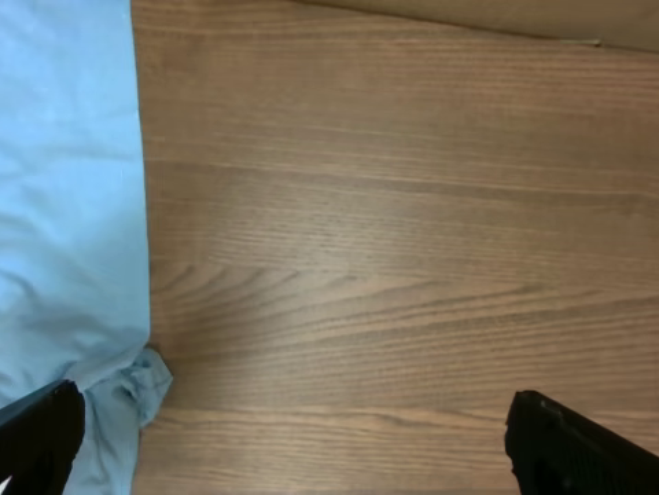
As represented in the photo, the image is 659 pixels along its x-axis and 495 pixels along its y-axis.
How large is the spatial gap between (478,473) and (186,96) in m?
0.441

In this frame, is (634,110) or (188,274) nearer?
(188,274)

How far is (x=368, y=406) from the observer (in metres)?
0.409

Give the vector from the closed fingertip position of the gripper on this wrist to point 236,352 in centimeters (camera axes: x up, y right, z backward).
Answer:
(-5.8, -7.4, -29.2)

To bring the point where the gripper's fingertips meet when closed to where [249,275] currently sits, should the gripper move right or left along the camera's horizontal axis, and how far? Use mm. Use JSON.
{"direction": "left", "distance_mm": 64}

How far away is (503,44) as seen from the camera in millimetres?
467

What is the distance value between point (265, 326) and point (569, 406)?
1.018 feet

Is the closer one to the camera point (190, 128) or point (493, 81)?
point (190, 128)

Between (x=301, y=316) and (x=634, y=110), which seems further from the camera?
(x=634, y=110)

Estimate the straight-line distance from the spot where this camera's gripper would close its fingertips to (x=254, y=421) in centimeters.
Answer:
31.9

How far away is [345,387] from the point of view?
0.406 meters

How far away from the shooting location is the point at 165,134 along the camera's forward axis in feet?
1.269

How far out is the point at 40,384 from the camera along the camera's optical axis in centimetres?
32.5

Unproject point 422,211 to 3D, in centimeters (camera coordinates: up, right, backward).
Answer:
(3.5, 8.7, -43.4)

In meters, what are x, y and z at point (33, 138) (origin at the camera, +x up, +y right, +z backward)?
(0.091, -0.246, -0.352)

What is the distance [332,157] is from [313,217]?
60 millimetres

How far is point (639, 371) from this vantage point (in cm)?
47.3

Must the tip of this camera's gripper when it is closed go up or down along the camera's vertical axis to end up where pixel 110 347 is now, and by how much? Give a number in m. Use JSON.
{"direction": "down", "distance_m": 0.047}

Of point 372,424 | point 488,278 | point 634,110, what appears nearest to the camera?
point 372,424

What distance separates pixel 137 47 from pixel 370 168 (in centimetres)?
23.7

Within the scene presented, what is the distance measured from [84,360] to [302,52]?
13.04 inches

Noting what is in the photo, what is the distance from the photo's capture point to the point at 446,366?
0.428 m

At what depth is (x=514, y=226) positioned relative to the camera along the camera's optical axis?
1.491 feet

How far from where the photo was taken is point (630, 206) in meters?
0.485

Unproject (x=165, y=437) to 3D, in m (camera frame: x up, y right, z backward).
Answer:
(-0.162, -0.140, -0.368)

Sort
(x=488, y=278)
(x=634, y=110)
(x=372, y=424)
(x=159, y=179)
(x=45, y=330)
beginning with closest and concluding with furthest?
(x=45, y=330) → (x=159, y=179) → (x=372, y=424) → (x=488, y=278) → (x=634, y=110)

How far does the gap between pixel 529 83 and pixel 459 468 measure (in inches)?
15.21
